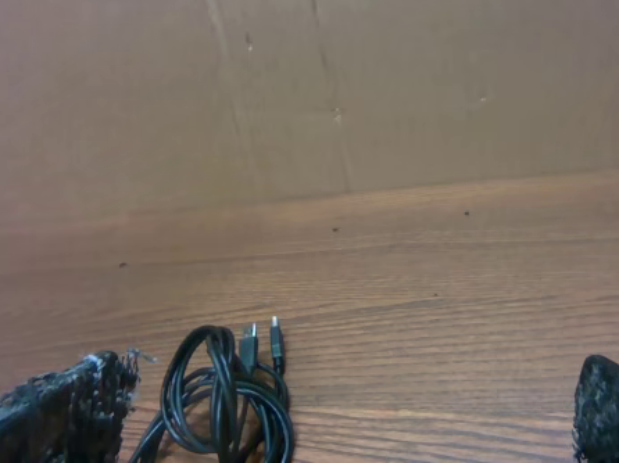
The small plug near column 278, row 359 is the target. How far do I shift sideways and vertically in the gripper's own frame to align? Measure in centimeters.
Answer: 6.5 cm to the left; 18.1 cm down
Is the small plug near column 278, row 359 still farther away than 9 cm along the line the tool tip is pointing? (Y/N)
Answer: Y
